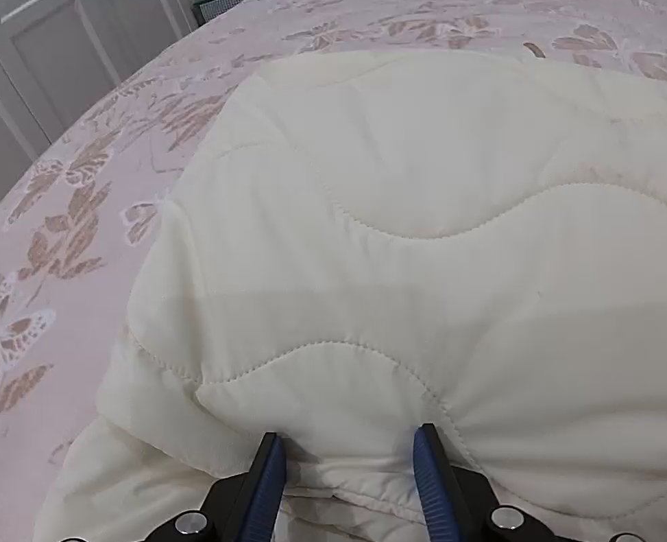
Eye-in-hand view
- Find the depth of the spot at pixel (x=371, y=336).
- 11.8 centimetres.
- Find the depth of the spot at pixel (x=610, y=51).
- 29.3 centimetres.
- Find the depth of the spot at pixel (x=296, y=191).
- 14.2 centimetres.
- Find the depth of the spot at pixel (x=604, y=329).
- 9.1 centimetres.
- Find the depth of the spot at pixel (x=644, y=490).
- 7.7 centimetres.
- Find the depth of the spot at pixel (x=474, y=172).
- 12.2 centimetres.
